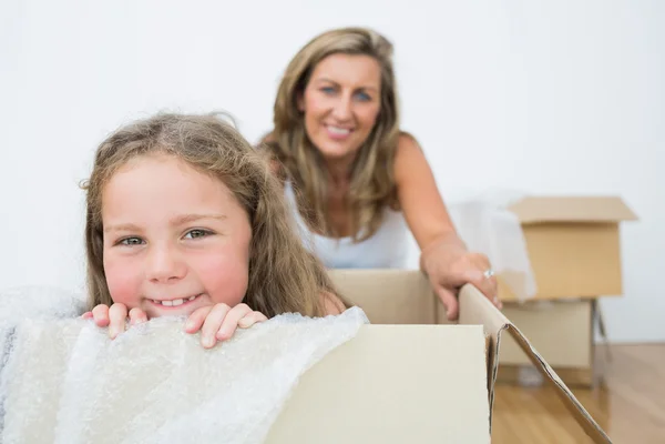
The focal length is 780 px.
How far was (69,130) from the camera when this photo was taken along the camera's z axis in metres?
2.61

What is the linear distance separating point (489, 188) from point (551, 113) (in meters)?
0.44

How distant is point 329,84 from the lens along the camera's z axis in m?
1.55

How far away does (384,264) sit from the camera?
1751 mm

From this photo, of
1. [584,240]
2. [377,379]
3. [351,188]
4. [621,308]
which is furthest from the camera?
[621,308]

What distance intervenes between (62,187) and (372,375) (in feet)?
7.21

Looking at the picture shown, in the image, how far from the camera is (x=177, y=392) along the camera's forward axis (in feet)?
2.10

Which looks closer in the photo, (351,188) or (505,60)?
(351,188)

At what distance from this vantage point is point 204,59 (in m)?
2.59

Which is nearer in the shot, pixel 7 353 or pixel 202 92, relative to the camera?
pixel 7 353

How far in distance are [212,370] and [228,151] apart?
34 centimetres

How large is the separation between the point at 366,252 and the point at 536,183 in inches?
41.5

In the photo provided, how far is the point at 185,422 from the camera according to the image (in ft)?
2.09

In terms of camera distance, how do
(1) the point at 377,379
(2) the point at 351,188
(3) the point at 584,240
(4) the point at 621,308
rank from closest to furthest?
(1) the point at 377,379 → (2) the point at 351,188 → (3) the point at 584,240 → (4) the point at 621,308

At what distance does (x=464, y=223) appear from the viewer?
6.54 feet

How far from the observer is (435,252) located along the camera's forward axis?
4.20 ft

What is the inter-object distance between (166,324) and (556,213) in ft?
4.70

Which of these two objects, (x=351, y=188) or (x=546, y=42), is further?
(x=546, y=42)

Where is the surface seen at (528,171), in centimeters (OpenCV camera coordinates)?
(64, -17, 256)

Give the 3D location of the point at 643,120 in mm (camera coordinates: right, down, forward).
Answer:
(1018, -332, 2549)

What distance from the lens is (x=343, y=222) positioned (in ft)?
5.46

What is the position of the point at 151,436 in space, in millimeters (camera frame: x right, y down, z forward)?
(-148, 175, 635)

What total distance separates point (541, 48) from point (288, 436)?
2.20 m
